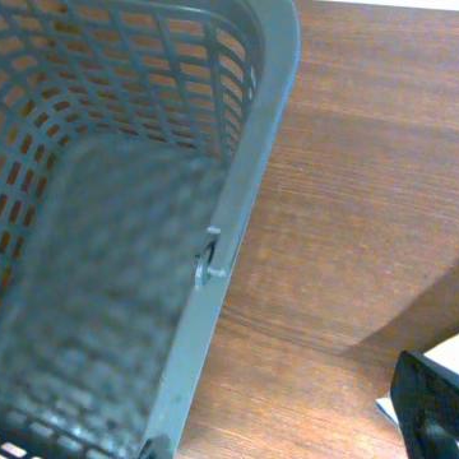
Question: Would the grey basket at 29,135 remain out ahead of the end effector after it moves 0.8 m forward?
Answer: no

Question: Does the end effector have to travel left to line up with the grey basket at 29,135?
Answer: yes

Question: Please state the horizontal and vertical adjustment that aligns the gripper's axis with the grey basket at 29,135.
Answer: left: 0.178 m and down: 0.035 m

